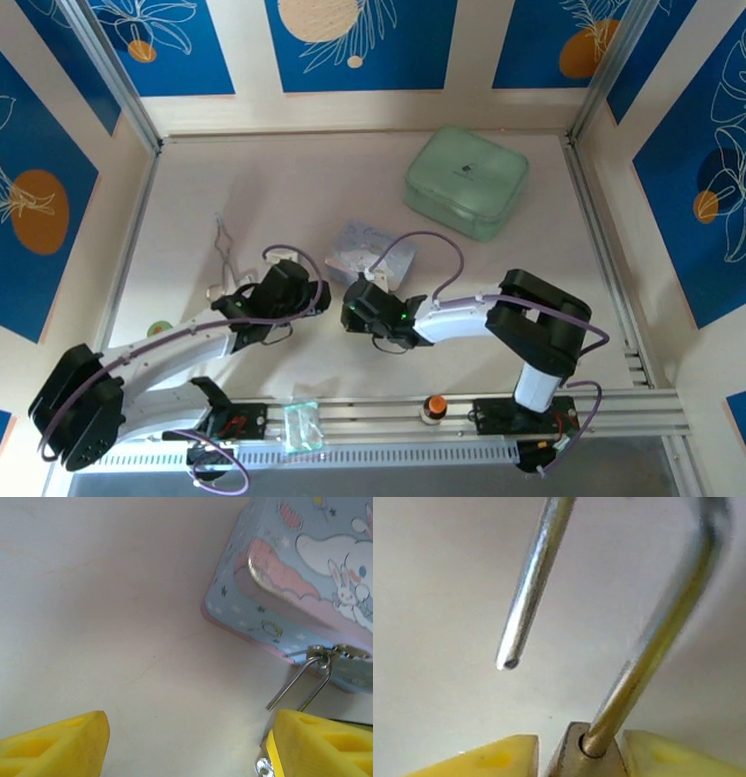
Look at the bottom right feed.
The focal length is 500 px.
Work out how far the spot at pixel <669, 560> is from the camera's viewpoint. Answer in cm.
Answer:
about 9.4 cm
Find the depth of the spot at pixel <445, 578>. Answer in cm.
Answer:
about 12.5 cm
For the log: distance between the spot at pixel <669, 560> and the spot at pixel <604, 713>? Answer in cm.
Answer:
about 3.1 cm
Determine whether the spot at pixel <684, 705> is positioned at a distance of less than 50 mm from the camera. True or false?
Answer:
false
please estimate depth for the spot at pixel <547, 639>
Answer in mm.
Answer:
about 110 mm
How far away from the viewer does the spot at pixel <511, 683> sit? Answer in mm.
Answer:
about 116 mm
